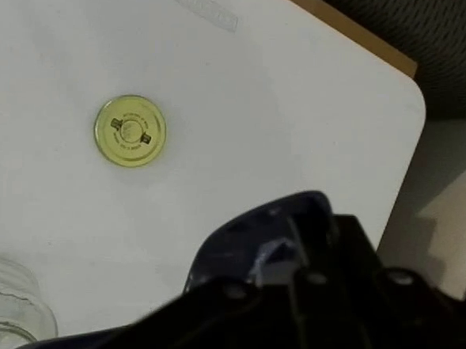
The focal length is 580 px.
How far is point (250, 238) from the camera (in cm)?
17.2
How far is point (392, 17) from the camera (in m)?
0.739
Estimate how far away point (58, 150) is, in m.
0.515
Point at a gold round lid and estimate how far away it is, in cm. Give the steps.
Location: (131, 121)
Edge pixels: (94, 130), (165, 130)
Size in pixels = 165 − 94 = 71 px
True size ≈ 6.6 cm
Depth = focal length × true size / size in pixels = 580 × 6.6 / 71 = 53.9 cm
